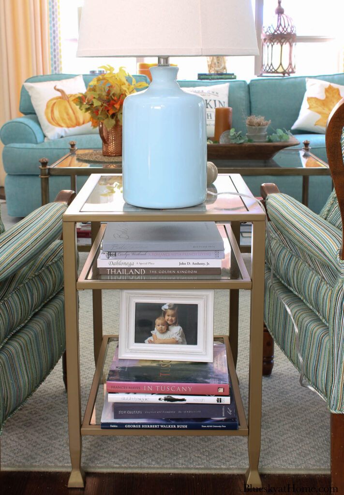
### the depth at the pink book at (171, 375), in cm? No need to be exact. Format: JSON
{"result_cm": 190}

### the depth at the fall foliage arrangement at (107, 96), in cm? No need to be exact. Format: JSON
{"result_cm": 294}

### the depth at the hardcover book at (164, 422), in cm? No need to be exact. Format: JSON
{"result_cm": 187}

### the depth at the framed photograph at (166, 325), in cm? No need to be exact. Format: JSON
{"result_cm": 190}

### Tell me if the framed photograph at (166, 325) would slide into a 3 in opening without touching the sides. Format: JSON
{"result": false}

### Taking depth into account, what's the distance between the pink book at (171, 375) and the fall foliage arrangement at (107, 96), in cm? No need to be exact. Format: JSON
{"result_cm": 135}

